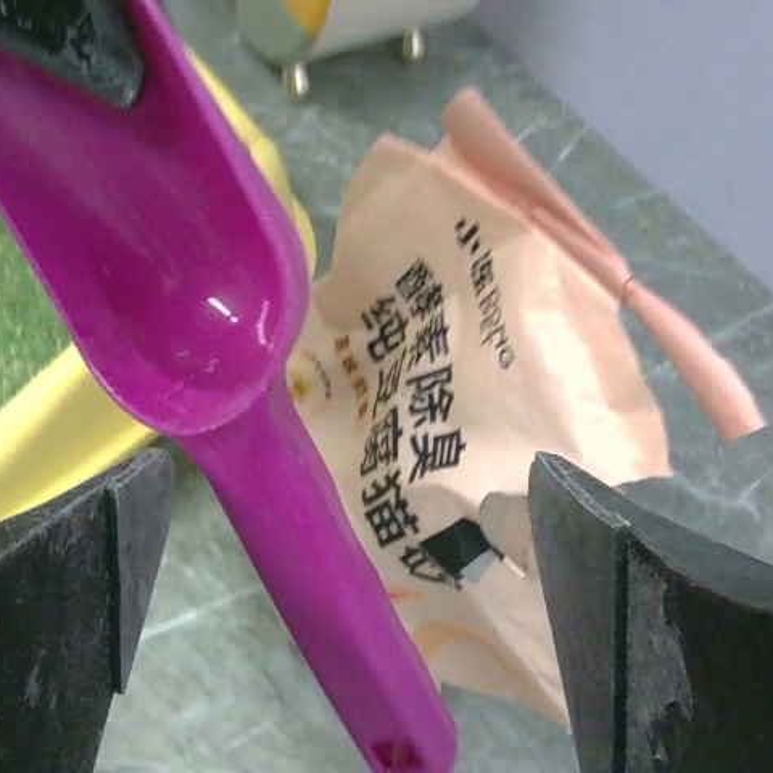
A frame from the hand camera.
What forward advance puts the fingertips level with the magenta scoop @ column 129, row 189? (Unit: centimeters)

approx. 6.3 centimeters

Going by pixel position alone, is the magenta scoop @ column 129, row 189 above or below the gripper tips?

above

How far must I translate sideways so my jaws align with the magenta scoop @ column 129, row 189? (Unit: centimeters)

left by 5.5 centimeters

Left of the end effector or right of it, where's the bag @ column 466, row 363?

right

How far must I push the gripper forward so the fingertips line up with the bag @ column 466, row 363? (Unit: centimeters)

approx. 10.2 centimeters

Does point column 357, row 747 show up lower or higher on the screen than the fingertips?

lower

